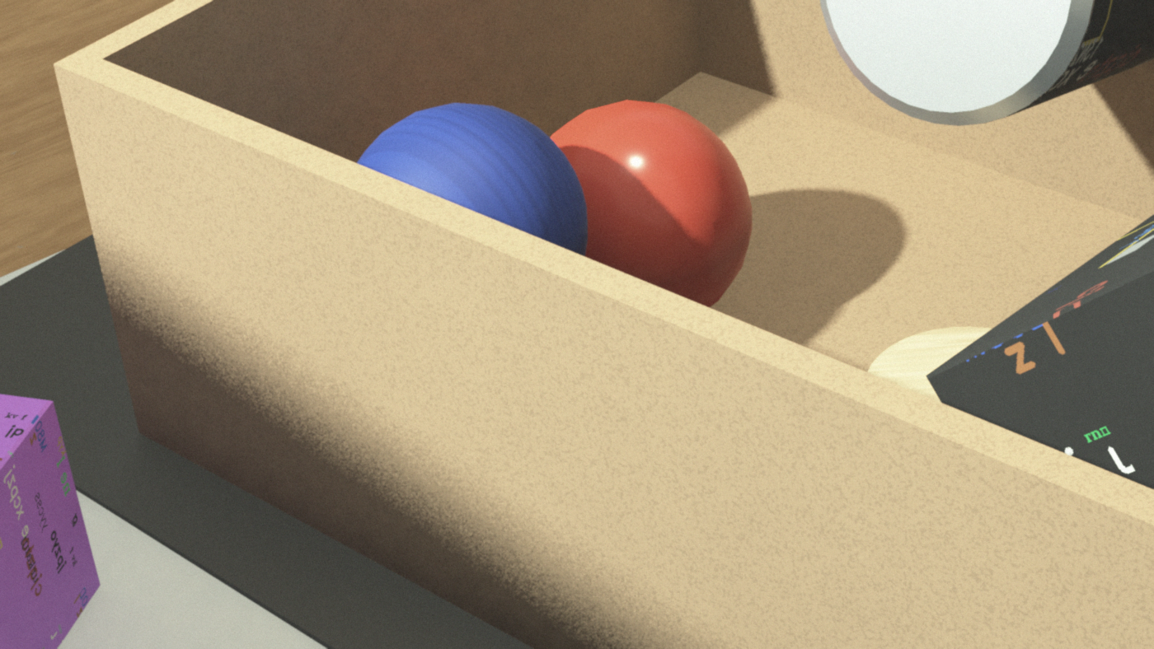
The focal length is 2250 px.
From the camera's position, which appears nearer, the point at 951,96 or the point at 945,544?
the point at 945,544

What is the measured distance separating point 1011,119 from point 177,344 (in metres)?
0.273

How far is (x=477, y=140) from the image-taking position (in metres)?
0.578

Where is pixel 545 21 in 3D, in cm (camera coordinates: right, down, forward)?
(-1.0, -9.6, 71.0)

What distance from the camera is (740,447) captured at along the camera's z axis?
467 mm

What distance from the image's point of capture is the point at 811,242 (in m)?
0.694

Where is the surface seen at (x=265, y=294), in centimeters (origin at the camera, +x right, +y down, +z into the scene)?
(-7.8, -0.8, 56.1)

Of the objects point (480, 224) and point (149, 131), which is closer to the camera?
point (480, 224)

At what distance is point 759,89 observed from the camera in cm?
77.2

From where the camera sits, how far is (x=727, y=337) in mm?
457

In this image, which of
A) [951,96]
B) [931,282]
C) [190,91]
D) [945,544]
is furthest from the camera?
[931,282]

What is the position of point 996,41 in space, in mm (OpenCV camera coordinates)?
(102, -69, 546)

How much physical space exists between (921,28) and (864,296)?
12.9 cm

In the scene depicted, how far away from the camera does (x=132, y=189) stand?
0.579 metres

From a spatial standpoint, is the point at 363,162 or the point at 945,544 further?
the point at 363,162

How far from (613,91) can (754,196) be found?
6.7cm

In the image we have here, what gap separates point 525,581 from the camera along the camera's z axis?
1.794 ft

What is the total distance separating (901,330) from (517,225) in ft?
0.453

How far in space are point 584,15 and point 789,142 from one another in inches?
3.18

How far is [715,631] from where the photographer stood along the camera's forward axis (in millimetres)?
505

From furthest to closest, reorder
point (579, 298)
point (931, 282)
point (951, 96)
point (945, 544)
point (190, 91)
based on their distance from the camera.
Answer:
point (931, 282) > point (190, 91) > point (951, 96) > point (579, 298) > point (945, 544)

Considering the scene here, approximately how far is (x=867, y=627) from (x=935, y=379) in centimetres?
7.1

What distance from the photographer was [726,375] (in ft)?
1.505
